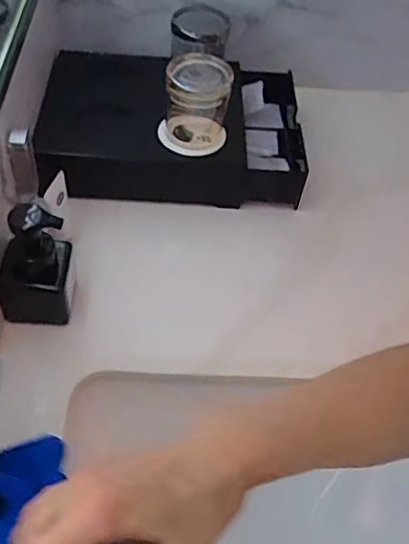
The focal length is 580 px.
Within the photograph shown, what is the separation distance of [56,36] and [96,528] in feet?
2.470

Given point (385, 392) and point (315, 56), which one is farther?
point (315, 56)

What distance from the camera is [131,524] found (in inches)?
11.83

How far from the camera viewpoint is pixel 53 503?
32.4cm

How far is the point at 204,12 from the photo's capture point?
744 mm

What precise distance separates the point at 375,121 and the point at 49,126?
57.6 centimetres

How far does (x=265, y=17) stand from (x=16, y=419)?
2.183 feet

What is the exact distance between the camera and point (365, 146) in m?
1.057

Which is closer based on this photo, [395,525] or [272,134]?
[395,525]

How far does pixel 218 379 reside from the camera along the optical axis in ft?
2.047

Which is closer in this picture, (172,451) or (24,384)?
(172,451)

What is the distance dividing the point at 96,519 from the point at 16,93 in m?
0.732

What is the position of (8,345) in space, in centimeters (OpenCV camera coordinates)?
(-20.1, 7.5, 58.4)

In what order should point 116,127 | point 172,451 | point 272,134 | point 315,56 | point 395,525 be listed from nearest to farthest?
1. point 172,451
2. point 395,525
3. point 116,127
4. point 272,134
5. point 315,56

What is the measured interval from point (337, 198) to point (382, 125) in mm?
304

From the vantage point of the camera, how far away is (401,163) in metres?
1.061

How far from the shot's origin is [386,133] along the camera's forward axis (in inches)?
40.49

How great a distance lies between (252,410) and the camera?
352 mm

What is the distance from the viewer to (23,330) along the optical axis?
60.8 centimetres

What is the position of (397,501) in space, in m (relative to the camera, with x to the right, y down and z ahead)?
(0.183, 0.220, 0.570)

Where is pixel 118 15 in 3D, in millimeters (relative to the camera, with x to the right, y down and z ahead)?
(-129, -382, 848)

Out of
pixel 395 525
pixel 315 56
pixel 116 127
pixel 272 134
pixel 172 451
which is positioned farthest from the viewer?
pixel 315 56

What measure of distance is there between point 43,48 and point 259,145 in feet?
1.179
